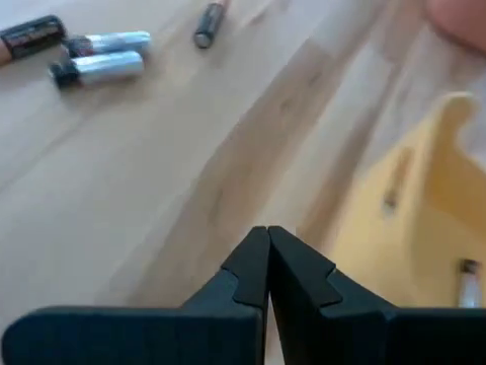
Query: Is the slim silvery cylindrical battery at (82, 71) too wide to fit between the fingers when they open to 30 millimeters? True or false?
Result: False
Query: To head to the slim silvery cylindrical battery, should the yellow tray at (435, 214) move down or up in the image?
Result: up
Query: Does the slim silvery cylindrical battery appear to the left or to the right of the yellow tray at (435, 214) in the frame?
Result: left
